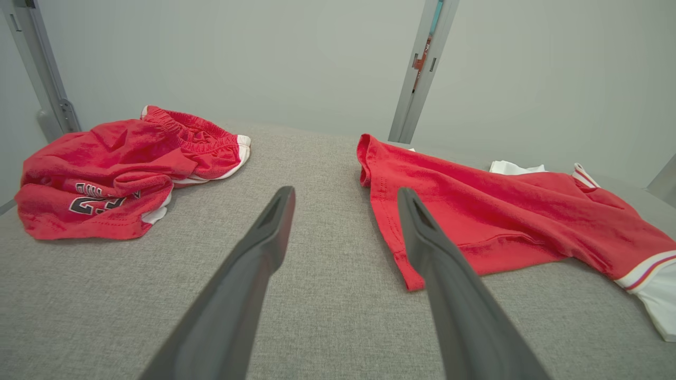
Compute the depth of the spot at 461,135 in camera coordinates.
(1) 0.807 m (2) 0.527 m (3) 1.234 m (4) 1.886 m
1
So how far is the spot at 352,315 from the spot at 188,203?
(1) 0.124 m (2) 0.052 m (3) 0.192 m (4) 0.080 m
3
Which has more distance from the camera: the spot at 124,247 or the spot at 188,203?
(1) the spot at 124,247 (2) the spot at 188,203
2
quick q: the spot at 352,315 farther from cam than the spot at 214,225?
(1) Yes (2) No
2
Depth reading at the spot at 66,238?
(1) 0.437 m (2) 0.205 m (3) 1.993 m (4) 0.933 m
2
